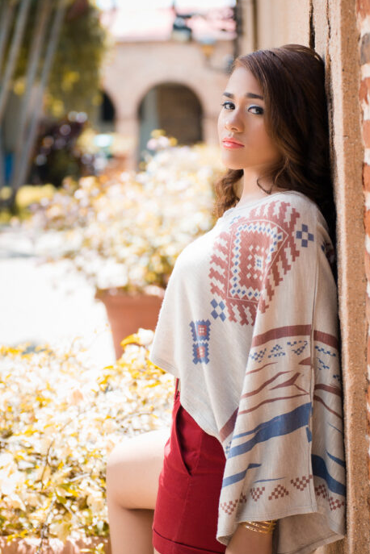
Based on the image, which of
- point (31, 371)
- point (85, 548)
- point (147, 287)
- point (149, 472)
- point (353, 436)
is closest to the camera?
point (353, 436)

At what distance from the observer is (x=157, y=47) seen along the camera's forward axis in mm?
35111

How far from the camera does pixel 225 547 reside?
2021 millimetres

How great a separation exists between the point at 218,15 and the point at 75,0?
9.56m

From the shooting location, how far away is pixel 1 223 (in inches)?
765

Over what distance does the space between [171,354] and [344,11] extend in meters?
0.92

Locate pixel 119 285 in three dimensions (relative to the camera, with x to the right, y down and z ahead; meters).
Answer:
(-0.47, 0.06, 6.20)

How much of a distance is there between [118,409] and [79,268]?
12.3ft

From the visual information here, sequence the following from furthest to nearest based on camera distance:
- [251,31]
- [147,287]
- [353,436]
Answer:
[251,31], [147,287], [353,436]

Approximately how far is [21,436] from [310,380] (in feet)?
4.11

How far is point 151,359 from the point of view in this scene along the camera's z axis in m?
2.17

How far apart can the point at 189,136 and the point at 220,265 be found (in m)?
39.0

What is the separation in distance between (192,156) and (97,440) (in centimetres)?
800

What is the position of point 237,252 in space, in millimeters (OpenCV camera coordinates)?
(124, -57, 2017)

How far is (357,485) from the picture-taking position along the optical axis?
6.32 ft

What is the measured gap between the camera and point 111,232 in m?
6.76

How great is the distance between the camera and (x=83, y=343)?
3.52 metres

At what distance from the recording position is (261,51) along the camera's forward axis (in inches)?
88.4

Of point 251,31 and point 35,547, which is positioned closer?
point 35,547

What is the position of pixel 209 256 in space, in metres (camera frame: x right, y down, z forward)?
(0.06, -0.05, 2.06)

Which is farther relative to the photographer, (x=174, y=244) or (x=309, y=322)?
(x=174, y=244)

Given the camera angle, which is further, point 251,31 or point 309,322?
point 251,31

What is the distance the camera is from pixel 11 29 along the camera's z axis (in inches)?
849
